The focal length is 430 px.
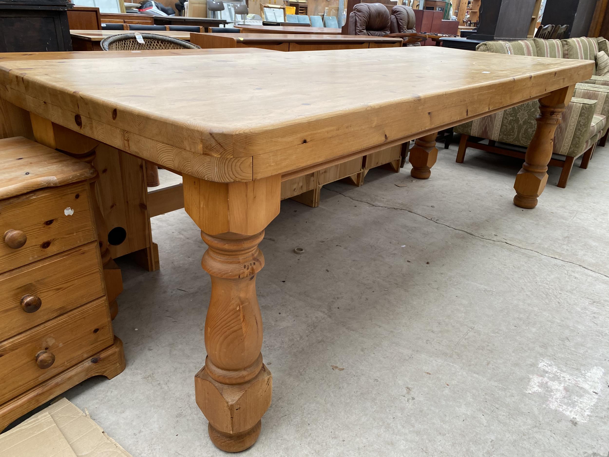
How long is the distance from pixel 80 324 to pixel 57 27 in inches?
61.1

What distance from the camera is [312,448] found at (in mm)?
973

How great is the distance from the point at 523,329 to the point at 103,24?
14.6 ft

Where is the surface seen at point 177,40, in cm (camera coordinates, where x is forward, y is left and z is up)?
(217, 65, 96)

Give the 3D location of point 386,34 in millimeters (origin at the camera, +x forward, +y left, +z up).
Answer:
(5156, -996, 2348)

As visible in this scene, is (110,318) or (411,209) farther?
(411,209)

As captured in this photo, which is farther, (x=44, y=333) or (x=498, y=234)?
(x=498, y=234)

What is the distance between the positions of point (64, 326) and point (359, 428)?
74 centimetres

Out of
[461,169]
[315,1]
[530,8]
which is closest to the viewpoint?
[461,169]

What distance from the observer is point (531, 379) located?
1227mm

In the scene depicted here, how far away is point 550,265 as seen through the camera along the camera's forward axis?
6.04 feet

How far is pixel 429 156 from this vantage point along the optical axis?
2.75 metres

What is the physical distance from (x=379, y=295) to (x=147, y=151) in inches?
42.8

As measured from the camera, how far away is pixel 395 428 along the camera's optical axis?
1037 millimetres

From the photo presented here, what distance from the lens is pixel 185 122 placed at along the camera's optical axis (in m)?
0.63

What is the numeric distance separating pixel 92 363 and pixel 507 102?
1446 millimetres

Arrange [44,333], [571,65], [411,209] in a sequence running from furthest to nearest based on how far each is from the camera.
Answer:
[411,209]
[571,65]
[44,333]

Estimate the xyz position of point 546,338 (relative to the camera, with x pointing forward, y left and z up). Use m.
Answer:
(1.40, -0.79, -0.36)

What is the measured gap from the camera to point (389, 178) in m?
2.81

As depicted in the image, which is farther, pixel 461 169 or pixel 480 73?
pixel 461 169

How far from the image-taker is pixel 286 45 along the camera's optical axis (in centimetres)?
321

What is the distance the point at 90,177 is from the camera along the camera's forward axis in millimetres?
948

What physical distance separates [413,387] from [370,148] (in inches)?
25.9
